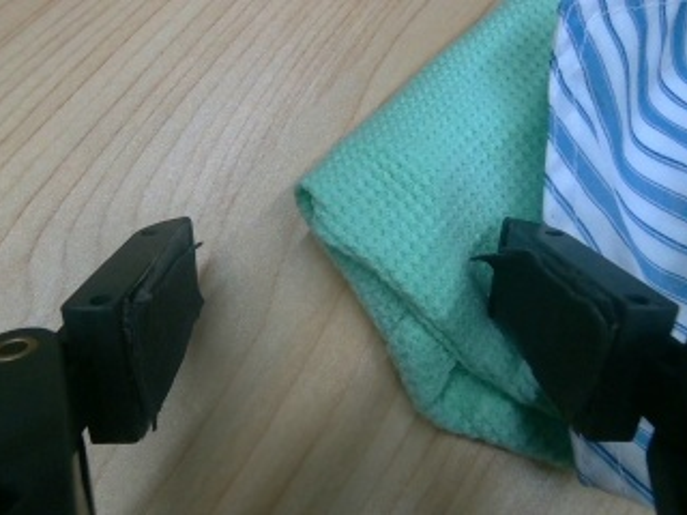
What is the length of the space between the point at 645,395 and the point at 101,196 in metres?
0.11

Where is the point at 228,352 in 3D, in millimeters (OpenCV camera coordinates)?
(-26, 21, 102)

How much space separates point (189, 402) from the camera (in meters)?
0.10

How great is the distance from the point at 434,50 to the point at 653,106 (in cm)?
5.7

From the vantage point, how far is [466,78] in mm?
111

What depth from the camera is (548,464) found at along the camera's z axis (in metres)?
0.10

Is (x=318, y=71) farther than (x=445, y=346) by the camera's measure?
Yes

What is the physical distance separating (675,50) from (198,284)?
13.3 centimetres

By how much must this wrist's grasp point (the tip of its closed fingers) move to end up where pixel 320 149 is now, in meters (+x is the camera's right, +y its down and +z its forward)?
(-0.009, -0.030, 0.008)

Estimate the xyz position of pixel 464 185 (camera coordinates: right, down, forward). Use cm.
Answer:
(2.6, -1.5, 10.2)

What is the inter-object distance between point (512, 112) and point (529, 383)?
61 millimetres

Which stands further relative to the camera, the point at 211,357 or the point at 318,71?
the point at 318,71

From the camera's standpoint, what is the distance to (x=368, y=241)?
3.67 inches

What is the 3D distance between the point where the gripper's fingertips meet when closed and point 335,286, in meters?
0.007

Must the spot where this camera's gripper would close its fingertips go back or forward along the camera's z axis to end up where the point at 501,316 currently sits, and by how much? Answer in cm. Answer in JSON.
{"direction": "back", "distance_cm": 1.9}

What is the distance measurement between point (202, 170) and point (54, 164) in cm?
3.6

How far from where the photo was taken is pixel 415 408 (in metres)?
0.10

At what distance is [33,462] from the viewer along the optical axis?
0.154 feet

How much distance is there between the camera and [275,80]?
0.12 m

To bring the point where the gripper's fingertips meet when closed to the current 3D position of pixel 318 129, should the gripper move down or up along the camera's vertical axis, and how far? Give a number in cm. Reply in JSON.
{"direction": "up", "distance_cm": 3.5}

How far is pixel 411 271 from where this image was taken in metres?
0.09

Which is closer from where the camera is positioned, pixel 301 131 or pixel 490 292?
pixel 490 292

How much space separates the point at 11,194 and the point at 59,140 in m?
0.02

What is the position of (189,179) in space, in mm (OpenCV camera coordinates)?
(-38, -19, 113)

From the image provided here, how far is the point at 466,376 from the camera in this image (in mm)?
92
